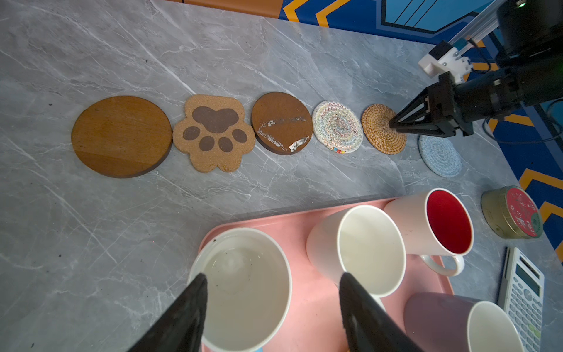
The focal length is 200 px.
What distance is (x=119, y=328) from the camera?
0.207m

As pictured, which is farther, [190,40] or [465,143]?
[465,143]

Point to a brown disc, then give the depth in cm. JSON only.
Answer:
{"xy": [122, 135], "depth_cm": 25.7}

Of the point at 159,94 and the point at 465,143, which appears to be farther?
the point at 465,143

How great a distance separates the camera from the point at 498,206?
0.392m

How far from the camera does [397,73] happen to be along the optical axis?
0.488 m

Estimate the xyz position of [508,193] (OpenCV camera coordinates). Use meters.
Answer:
(0.466, 0.039, 0.393)

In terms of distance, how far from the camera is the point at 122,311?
0.694 ft

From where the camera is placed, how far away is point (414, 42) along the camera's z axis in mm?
561

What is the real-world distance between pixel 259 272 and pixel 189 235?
0.332 feet

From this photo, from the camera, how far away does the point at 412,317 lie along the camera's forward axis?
0.925 feet

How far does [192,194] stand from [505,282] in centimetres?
56.7

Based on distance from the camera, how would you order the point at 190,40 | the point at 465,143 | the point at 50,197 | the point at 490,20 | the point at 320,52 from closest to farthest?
1. the point at 50,197
2. the point at 190,40
3. the point at 320,52
4. the point at 465,143
5. the point at 490,20

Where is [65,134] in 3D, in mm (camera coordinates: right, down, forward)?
(-264, -45, 250)

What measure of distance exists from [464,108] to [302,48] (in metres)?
0.302

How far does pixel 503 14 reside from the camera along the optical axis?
0.822 ft

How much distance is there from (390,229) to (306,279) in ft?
0.415

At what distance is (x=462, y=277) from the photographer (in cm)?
35.1
